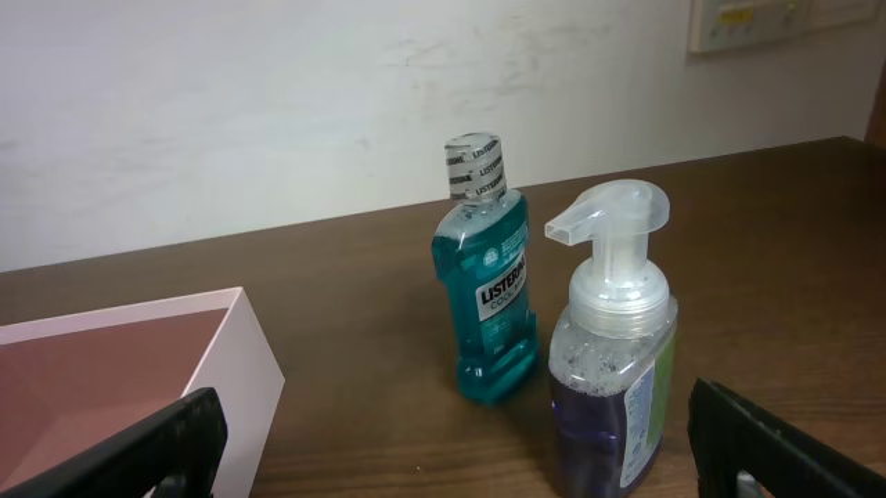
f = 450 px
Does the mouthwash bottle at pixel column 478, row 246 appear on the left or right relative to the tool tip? right
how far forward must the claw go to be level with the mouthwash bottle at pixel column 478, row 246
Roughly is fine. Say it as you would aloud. six inches
